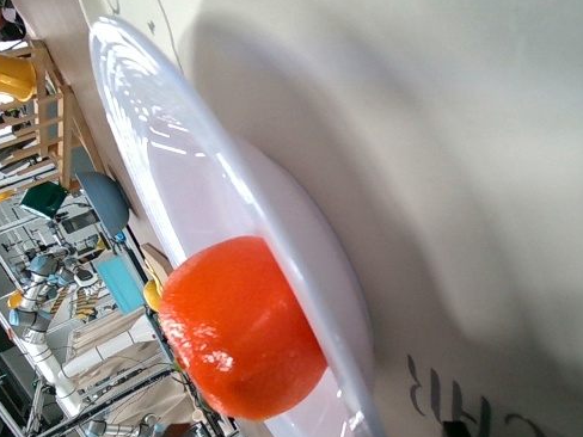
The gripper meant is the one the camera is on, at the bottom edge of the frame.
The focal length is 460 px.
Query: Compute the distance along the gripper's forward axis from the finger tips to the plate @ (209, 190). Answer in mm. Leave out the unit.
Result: 76
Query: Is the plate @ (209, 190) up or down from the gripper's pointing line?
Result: up
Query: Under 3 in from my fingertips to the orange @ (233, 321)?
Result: yes
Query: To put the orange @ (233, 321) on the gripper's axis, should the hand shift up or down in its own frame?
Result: up
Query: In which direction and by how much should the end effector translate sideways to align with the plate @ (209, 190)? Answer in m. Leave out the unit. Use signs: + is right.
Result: -0.058
